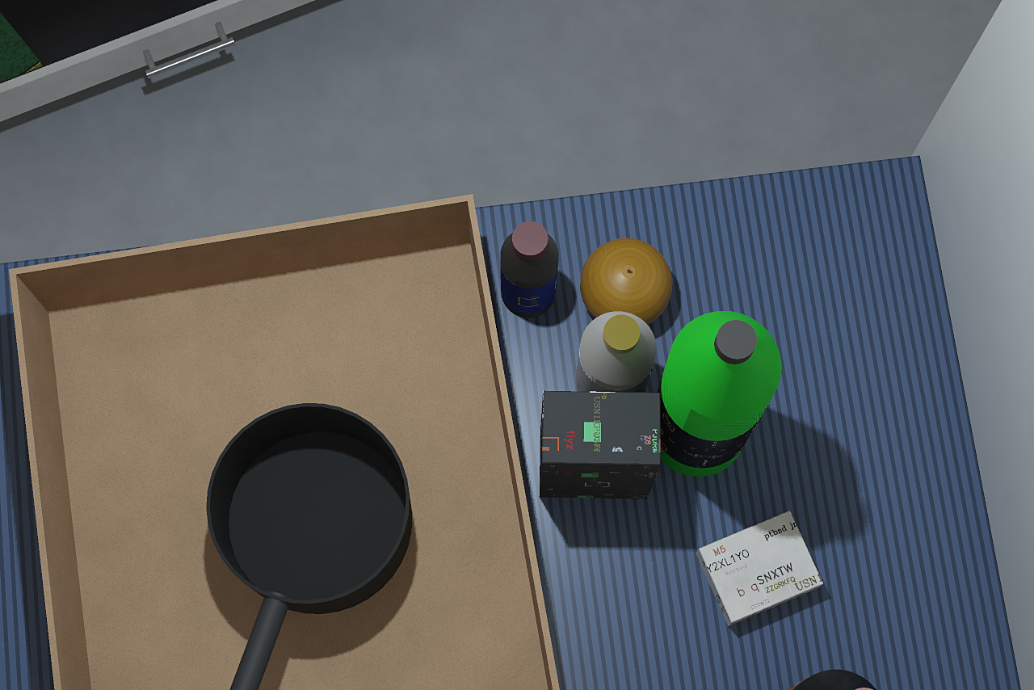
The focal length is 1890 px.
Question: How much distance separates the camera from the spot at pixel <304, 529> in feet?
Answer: The camera is 5.5 ft from the spot at pixel <304, 529>.

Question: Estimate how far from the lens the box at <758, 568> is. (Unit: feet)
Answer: About 5.4 ft from the camera.

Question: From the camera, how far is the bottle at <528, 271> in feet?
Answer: Depth: 5.3 ft.

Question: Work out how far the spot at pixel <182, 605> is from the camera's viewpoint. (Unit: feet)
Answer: It's 5.4 ft away.

